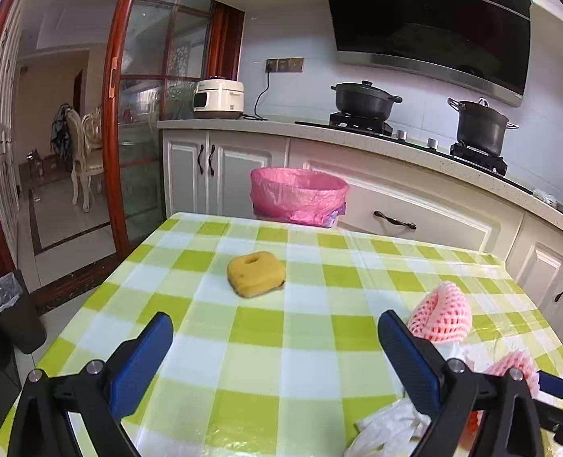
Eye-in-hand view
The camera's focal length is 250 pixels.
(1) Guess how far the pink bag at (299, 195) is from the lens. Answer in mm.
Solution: About 519 mm
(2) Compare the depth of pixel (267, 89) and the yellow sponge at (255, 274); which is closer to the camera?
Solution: The yellow sponge at (255, 274)
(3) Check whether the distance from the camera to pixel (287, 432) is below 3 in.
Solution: No
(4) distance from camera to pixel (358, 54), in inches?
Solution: About 36.5 in
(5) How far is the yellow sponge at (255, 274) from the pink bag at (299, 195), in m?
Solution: About 0.259 m
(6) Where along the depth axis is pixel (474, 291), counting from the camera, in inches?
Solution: About 13.8 in
